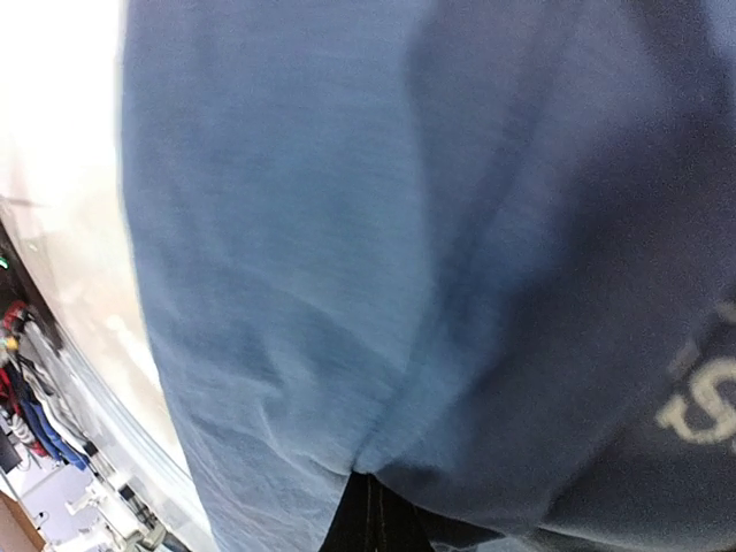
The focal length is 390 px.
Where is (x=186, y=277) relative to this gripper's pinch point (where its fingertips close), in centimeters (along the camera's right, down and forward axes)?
(-5.2, -5.2, 0.7)

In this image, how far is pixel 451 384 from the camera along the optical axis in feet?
0.220

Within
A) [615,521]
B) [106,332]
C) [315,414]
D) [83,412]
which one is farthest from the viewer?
[83,412]

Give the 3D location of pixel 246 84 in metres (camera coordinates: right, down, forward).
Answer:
(-0.023, -0.035, 0.065)

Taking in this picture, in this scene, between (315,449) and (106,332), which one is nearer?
(315,449)

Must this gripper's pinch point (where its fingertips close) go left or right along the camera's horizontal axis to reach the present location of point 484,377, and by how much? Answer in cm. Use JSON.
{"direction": "right", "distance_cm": 1.8}

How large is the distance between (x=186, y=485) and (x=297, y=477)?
18.9cm

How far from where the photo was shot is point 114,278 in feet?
0.453

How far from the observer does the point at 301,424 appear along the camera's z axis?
0.092 meters

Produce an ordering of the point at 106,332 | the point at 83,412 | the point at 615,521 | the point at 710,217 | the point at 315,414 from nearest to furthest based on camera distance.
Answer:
1. the point at 710,217
2. the point at 615,521
3. the point at 315,414
4. the point at 106,332
5. the point at 83,412

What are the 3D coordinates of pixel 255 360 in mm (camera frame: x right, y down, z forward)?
(-29, 22, 95)

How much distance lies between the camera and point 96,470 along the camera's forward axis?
0.651 meters

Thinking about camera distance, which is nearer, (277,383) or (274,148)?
(274,148)

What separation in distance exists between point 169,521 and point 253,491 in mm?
513

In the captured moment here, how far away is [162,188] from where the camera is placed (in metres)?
0.092

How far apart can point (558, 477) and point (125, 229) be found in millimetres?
138

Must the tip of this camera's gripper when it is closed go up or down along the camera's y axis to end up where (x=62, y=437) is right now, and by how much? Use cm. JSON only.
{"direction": "down", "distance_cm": 25.8}

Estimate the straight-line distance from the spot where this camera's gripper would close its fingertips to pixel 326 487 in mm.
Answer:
19

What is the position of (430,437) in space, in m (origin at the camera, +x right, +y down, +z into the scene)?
(0.012, 0.032, 0.073)

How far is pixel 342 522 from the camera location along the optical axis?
65 millimetres

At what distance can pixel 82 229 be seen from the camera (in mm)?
141

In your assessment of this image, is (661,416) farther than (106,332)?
No

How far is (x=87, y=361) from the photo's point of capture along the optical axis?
0.245 metres

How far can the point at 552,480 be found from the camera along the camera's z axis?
62mm

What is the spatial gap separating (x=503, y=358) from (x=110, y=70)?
125mm

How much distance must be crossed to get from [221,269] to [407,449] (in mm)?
59

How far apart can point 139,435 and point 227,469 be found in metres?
0.163
